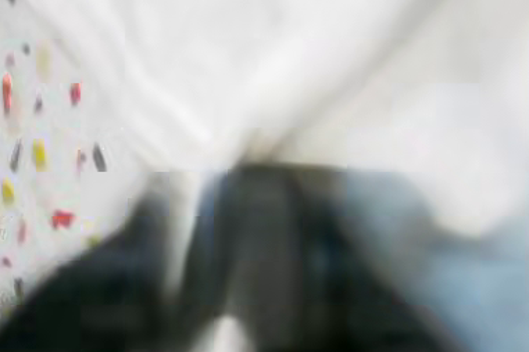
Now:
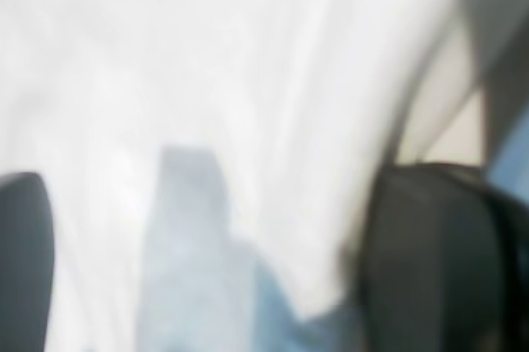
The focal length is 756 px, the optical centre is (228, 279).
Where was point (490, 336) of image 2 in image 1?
moved
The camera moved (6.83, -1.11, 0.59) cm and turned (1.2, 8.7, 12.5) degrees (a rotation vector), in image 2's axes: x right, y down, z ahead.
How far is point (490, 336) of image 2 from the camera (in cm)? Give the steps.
In image 1: it moved, so can't triangulate
Estimated depth ≈ 7.7 cm
